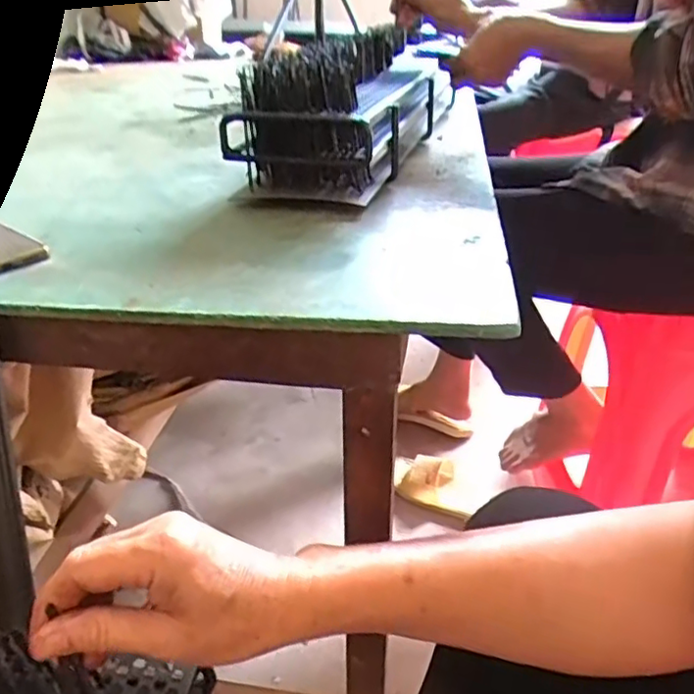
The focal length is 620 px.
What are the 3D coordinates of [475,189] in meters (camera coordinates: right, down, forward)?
(0.139, -0.170, 0.664)

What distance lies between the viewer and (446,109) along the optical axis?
109.7 centimetres

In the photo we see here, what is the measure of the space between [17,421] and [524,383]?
0.67 m

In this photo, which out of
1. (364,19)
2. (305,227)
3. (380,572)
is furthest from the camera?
(364,19)

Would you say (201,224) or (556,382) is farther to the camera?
(556,382)

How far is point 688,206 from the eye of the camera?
0.62m

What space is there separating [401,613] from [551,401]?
0.70 meters

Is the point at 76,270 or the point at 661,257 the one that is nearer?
the point at 76,270

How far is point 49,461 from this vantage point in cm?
82.5

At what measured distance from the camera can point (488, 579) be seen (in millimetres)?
313

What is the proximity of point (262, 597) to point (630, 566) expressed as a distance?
0.599ft

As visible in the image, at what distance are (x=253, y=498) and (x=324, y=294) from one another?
77.5 centimetres

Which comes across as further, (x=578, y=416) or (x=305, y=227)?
(x=578, y=416)

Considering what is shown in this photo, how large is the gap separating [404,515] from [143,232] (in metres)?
0.73

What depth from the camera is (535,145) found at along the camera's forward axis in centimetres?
157.6

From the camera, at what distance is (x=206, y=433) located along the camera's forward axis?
52.63 inches

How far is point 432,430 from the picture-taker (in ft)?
4.26

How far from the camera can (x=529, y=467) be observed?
99.1 cm

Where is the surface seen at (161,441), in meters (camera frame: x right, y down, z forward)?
(-0.384, 0.196, 1.274)

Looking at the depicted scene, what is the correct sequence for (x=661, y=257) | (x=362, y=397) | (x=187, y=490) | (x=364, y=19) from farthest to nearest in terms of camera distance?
(x=187, y=490)
(x=364, y=19)
(x=661, y=257)
(x=362, y=397)

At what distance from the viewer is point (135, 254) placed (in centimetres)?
53.2

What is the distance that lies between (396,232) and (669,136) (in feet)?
1.07

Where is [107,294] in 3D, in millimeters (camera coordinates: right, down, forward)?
(-174, -38, 447)
